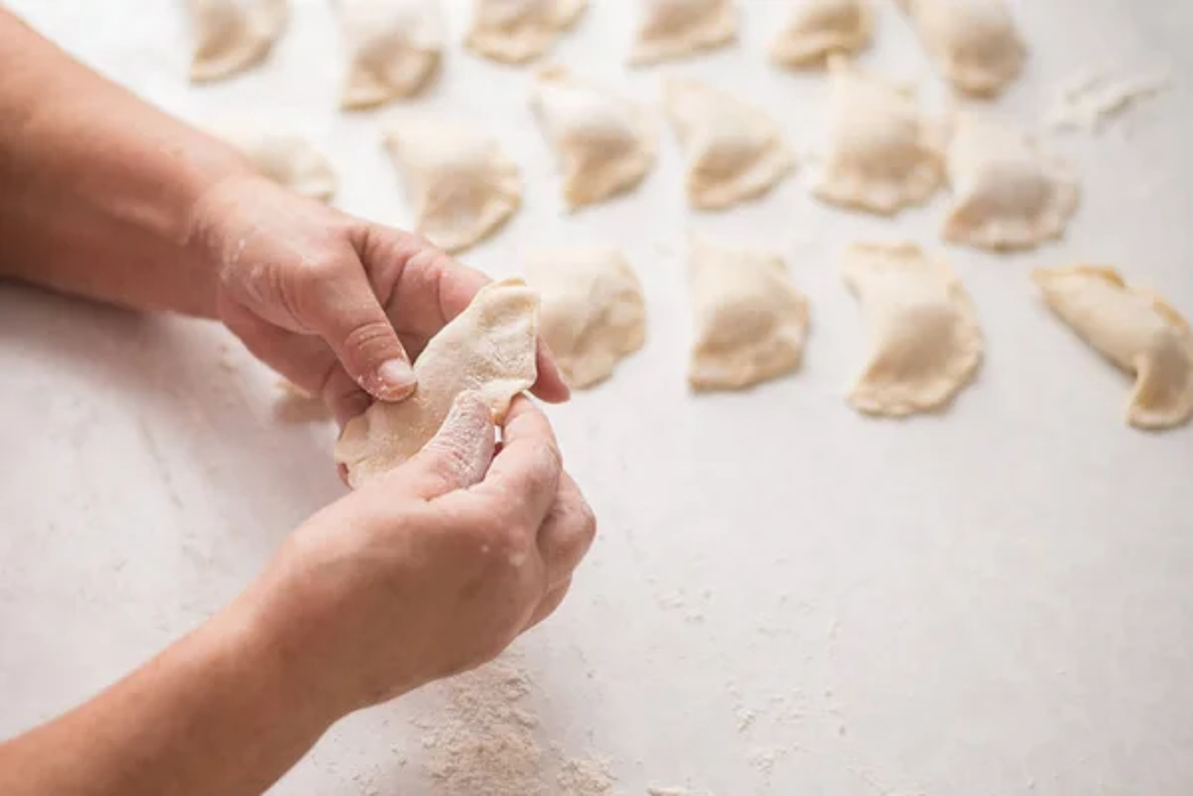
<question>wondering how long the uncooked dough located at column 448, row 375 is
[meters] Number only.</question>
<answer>0.09</answer>
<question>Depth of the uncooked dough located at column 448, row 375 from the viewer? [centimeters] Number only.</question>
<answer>58</answer>
